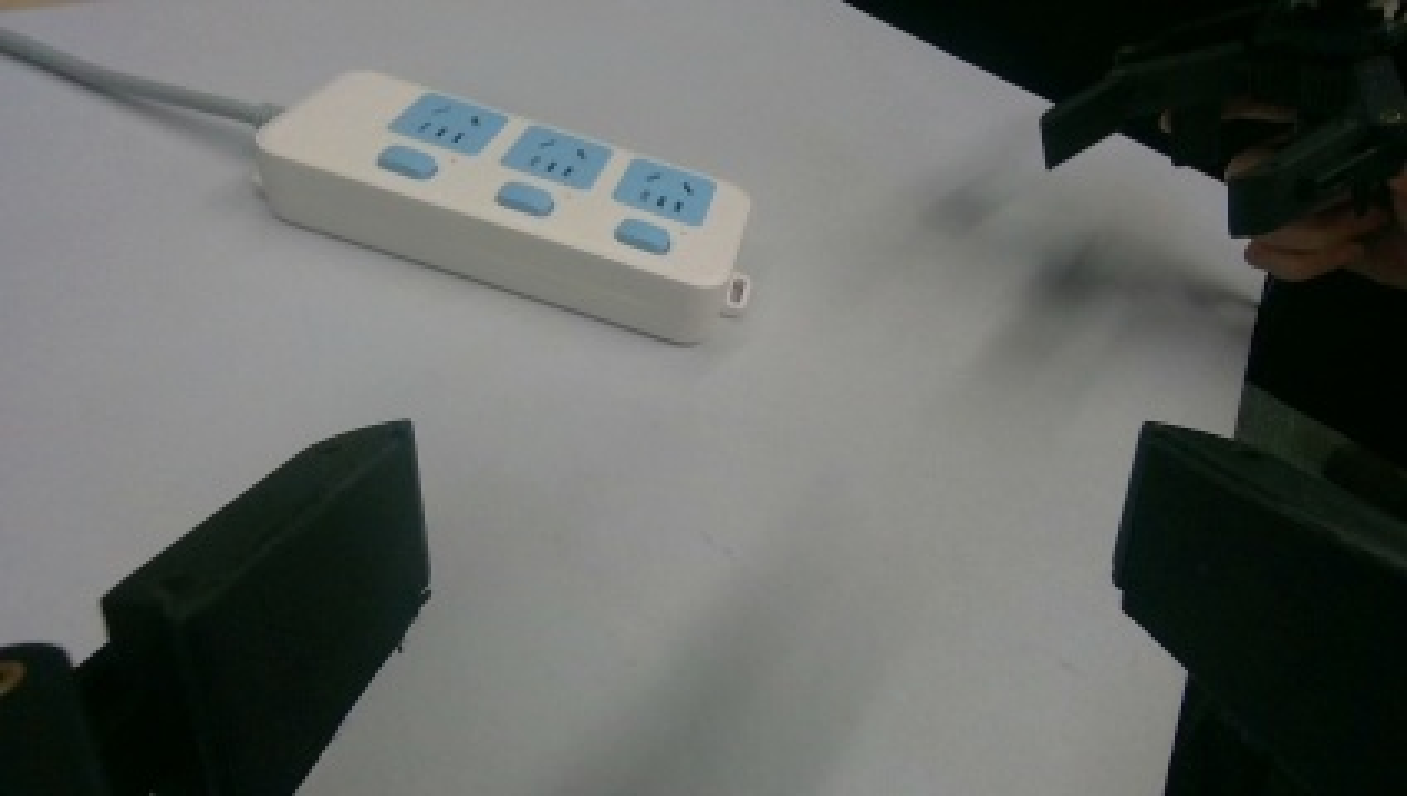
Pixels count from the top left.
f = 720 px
| the power strip overall length (millimetres) | 167 |
| the power strip depth estimate (millimetres) | 243 |
